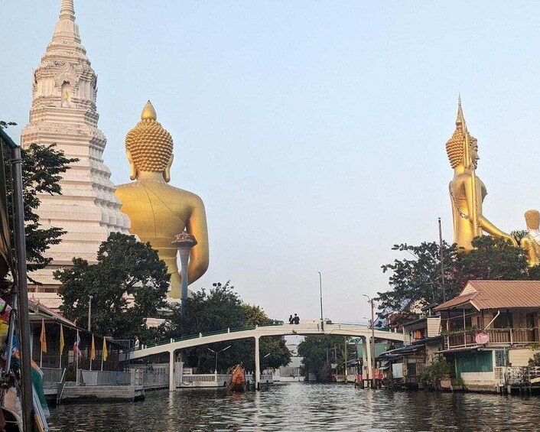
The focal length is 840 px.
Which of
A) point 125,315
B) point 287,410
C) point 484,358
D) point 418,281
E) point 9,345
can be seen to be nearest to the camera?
point 9,345

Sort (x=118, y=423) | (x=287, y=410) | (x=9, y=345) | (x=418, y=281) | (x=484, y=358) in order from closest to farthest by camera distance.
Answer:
(x=9, y=345)
(x=118, y=423)
(x=287, y=410)
(x=484, y=358)
(x=418, y=281)

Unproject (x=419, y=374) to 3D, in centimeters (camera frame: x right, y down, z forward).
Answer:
(942, 997, 5272)

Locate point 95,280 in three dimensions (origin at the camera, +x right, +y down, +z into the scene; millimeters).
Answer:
(-11559, 4300, 55344)

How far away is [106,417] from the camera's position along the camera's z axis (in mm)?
25875

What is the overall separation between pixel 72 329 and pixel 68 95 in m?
41.9

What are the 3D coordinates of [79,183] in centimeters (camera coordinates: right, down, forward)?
(-1657, -280, 7294)

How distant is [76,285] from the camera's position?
5600cm

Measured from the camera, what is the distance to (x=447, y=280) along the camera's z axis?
6600 centimetres

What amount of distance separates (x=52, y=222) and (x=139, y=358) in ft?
49.1

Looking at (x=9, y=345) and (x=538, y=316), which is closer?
(x=9, y=345)

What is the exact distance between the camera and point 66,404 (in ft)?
113

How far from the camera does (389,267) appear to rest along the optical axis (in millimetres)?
66875

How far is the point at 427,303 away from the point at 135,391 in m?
32.6

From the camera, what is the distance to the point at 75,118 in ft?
247

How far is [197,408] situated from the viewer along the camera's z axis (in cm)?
3172

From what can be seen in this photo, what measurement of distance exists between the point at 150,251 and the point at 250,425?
3816 cm

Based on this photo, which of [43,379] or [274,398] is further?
[274,398]

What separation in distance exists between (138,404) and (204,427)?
14201 mm

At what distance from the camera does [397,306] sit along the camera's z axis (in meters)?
67.6

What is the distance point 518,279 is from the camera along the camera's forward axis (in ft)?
198

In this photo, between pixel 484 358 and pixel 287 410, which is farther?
pixel 484 358

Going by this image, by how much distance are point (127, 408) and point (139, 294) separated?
79.6 ft
